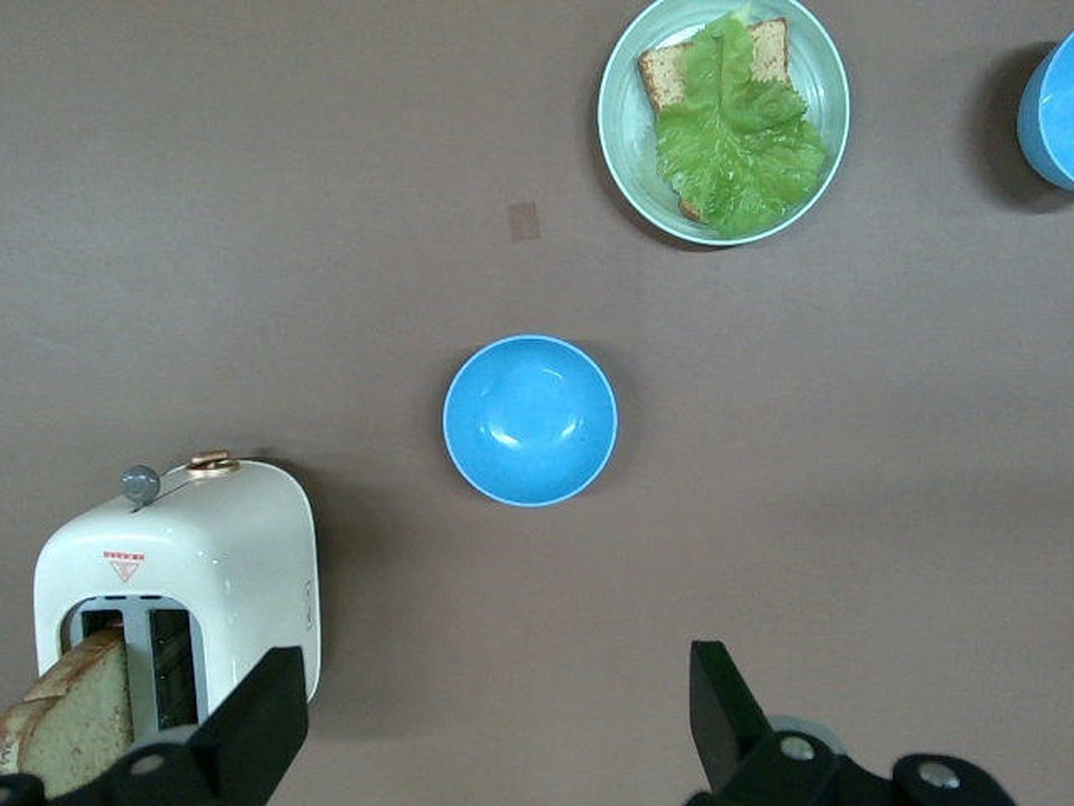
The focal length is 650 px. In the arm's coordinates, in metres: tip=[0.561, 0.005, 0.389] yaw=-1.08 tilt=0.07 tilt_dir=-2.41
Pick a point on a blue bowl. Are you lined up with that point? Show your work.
Blue bowl: pixel (531, 418)
Going straight down, the gripper lands at: (522, 413)
Error right in the picture ≈ 0.007 m
Error up in the picture ≈ -0.005 m
Picture right, in the arm's axes = (cos(yaw), sin(yaw)) = (cos(-1.08), sin(-1.08)) = (0.471, -0.882)
Picture up, in the arm's axes = (-sin(yaw), cos(yaw)) = (0.882, 0.471)
Move = error right × picture right + error up × picture up = 0.007 × (0.471, -0.882) + (-0.005) × (0.882, 0.471) = (-0.001, -0.009) m
Target = tip + move = (0.561, 0.005) + (-0.001, -0.009) = (0.560, -0.004) m
Length of the move = √((-0.001)² + (-0.009)²) = 0.009 m
Lined up (within 0.02 m)? 0.009 < 0.02, so yes
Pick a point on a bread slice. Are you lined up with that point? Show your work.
Bread slice: pixel (69, 731)
Going straight down, the gripper lands at: (522, 413)
Error right in the picture ≈ -0.264 m
Error up in the picture ≈ -0.151 m
Picture right, in the arm's axes = (cos(yaw), sin(yaw)) = (cos(-1.08), sin(-1.08)) = (0.471, -0.882)
Picture up, in the arm's axes = (-sin(yaw), cos(yaw)) = (0.882, 0.471)
Move = error right × picture right + error up × picture up = -0.264 × (0.471, -0.882) + (-0.151) × (0.882, 0.471) = (-0.258, 0.162) m
Target = tip + move = (0.561, 0.005) + (-0.258, 0.162) = (0.303, 0.167) m
Length of the move = √((-0.258)² + 0.162²) = 0.305 m
Lined up (within 0.02 m)? 0.305 ≥ 0.02, so no
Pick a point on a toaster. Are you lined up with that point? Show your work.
Toaster: pixel (198, 561)
Going straight down, the gripper lands at: (522, 413)
Error right in the picture ≈ -0.204 m
Error up in the picture ≈ -0.066 m
Picture right, in the arm's axes = (cos(yaw), sin(yaw)) = (cos(-1.08), sin(-1.08)) = (0.471, -0.882)
Picture up, in the arm's axes = (-sin(yaw), cos(yaw)) = (0.882, 0.471)
Move = error right × picture right + error up × picture up = -0.204 × (0.471, -0.882) + (-0.066) × (0.882, 0.471) = (-0.154, 0.149) m
Target = tip + move = (0.561, 0.005) + (-0.154, 0.149) = (0.407, 0.154) m
Length of the move = √((-0.154)² + 0.149²) = 0.214 m
Lined up (within 0.02 m)? 0.214 ≥ 0.02, so no
